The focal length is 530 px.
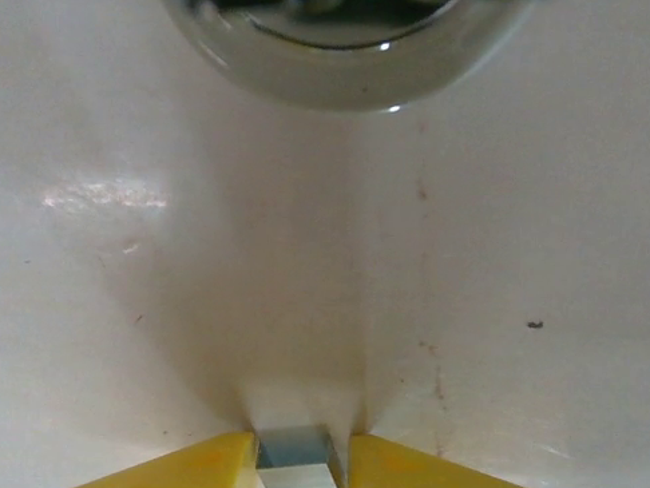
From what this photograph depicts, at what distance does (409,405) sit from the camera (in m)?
0.083

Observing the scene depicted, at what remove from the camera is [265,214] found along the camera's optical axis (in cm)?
6.6

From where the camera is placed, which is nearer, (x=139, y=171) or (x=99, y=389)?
(x=139, y=171)

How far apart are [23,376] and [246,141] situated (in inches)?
2.28

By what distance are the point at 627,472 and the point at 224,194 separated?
8.2 centimetres

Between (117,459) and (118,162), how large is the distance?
0.201 feet

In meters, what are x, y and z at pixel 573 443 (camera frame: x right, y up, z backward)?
(0.041, -0.033, -0.086)

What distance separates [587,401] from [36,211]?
84 mm

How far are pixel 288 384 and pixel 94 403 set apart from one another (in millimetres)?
34

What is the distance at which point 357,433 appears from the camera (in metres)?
0.088

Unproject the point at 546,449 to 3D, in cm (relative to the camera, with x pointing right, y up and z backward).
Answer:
(3.7, -3.4, -8.7)

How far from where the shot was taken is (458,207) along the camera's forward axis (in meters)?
0.064

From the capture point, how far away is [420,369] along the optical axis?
0.258 feet

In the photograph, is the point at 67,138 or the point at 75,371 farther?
the point at 75,371

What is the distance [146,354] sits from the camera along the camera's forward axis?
79mm

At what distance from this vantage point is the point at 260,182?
0.063m

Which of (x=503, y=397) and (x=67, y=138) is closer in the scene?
(x=67, y=138)

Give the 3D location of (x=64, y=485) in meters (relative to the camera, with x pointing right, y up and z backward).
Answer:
(-0.052, -0.049, -0.100)

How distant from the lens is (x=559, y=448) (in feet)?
0.286

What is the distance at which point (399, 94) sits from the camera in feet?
0.185
